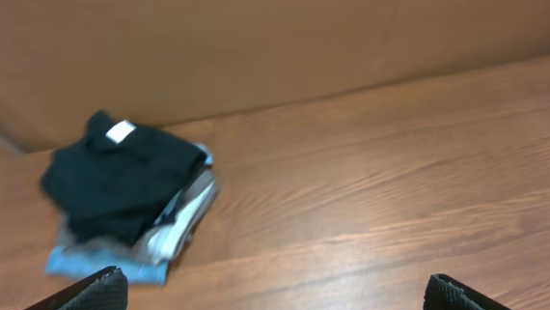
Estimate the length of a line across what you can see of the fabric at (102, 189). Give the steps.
Physical size: about 21.6 cm
Endpoints: (70, 227), (156, 129)
Apparent size = sqrt((156 - 70)^2 + (227 - 129)^2) = 130 px
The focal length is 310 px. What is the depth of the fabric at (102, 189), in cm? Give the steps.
Depth = focal length * physical size / apparent size = 310 * 21.6 / 130 = 51.5 cm
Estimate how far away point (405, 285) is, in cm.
56.2
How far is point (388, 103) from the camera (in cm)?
80.3
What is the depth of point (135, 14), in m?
0.533
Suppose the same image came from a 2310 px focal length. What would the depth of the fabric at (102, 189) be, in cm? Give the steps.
Depth = focal length * physical size / apparent size = 2310 * 21.6 / 130 = 383.8 cm
